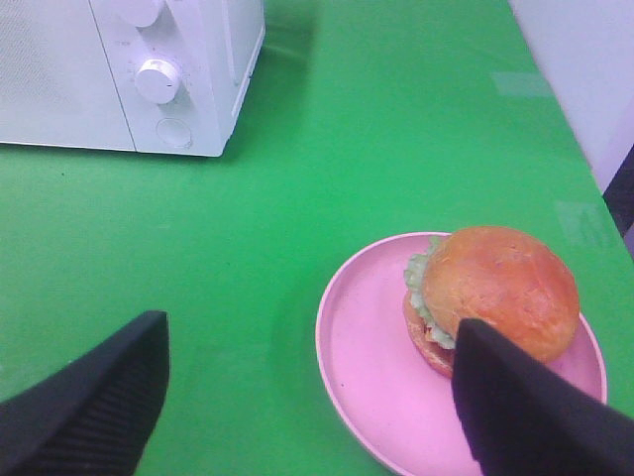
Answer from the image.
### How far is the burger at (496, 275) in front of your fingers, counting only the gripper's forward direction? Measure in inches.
7.4 inches more.

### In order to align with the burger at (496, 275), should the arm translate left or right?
Looks like right.

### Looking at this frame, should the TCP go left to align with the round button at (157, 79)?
yes

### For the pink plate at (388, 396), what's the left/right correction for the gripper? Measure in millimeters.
51 millimeters to the right, more or less.

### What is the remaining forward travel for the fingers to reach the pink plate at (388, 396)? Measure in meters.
Around 0.198 meters forward.

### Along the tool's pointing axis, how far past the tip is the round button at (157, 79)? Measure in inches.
14.3 inches from the fingertips.

